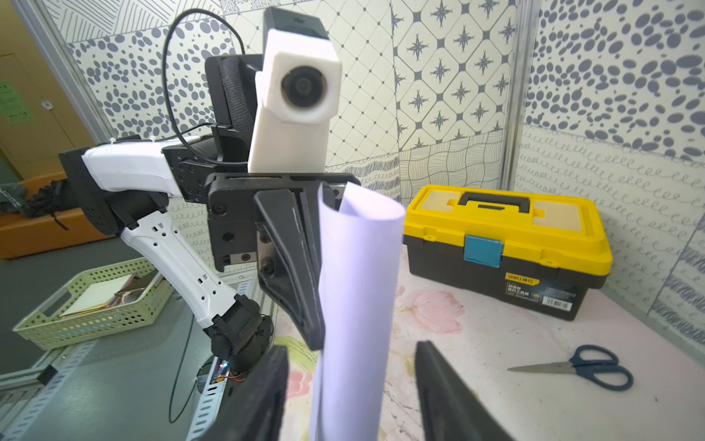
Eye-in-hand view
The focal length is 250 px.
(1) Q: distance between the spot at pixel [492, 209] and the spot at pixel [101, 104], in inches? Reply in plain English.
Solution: Straight-line distance, the spot at pixel [492, 209] to the spot at pixel [101, 104]: 34.9 in.
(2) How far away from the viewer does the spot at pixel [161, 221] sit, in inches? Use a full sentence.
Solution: The estimated depth of the spot at pixel [161, 221] from the camera is 15.7 in.
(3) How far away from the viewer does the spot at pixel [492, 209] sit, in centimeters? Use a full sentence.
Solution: The spot at pixel [492, 209] lies at roughly 51.3 cm from the camera.
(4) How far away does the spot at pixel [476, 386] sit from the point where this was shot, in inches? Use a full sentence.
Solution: The spot at pixel [476, 386] lies at roughly 16.3 in from the camera.
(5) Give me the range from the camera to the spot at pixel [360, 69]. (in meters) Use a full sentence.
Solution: The distance between the lens and the spot at pixel [360, 69] is 0.592 m.
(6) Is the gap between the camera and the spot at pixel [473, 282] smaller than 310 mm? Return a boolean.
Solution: False
